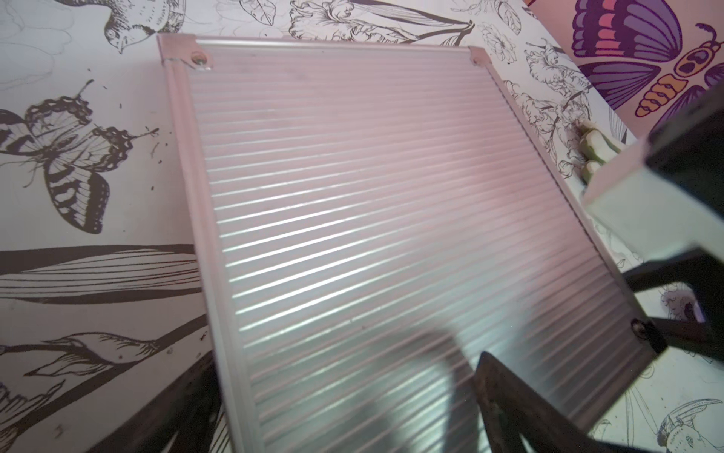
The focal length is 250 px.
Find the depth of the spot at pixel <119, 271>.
Around 0.127m.
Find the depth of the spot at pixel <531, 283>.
Around 0.123m.
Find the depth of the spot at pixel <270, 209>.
Around 0.095m.
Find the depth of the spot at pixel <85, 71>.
Around 0.155m.
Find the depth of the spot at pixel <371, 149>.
Around 0.118m.
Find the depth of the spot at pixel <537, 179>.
Around 0.152m.
